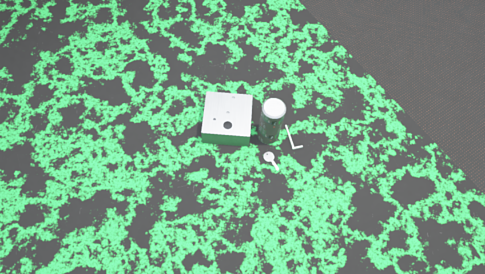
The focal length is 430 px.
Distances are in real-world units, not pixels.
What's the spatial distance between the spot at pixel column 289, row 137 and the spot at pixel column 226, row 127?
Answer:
roughly 6 inches
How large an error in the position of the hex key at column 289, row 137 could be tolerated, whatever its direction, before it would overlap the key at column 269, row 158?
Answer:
roughly 2 inches
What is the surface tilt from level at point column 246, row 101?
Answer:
roughly 0°
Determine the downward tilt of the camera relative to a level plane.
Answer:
roughly 63°
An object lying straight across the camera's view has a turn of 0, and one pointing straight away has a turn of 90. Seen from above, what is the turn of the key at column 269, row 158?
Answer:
roughly 68°
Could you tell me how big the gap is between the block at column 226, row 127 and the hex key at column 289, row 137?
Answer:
roughly 3 inches
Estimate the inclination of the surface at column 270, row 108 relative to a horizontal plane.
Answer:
roughly 0°
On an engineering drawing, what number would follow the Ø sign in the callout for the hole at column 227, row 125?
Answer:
roughly 1 inch
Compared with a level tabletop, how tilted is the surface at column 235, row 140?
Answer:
roughly 90°
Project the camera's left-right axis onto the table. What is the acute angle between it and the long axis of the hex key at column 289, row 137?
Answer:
roughly 76°
